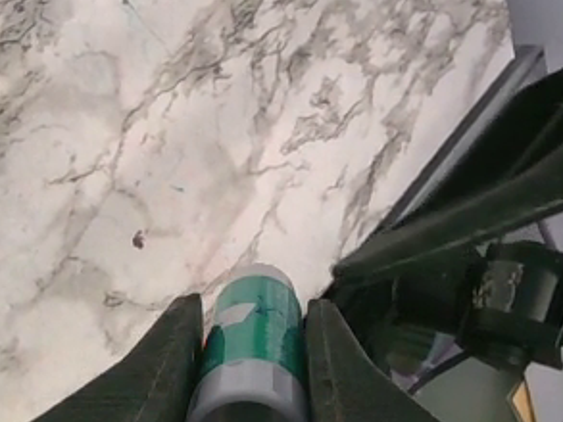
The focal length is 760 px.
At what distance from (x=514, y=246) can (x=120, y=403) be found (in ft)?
1.537

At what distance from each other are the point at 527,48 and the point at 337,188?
338mm

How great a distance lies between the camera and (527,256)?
1.688 ft

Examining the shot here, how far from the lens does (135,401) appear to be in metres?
0.092

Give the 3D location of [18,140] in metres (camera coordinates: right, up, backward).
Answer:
(-0.117, 0.031, -0.336)

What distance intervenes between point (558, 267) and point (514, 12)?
1.104 ft

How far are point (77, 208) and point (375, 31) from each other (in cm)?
27.1

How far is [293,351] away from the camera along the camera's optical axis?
0.127 m

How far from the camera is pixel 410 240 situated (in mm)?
145

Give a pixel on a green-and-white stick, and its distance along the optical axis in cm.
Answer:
[248,394], 10.8 cm

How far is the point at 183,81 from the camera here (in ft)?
1.334

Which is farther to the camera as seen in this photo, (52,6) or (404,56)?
(404,56)

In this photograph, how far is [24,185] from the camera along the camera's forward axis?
341 millimetres

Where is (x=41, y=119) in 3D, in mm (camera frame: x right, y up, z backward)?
(-109, 41, -343)

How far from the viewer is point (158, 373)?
103 millimetres

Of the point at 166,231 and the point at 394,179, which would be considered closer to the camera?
the point at 166,231

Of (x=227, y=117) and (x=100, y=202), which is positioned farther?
(x=227, y=117)

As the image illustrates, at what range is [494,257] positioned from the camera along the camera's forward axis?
53.6 centimetres
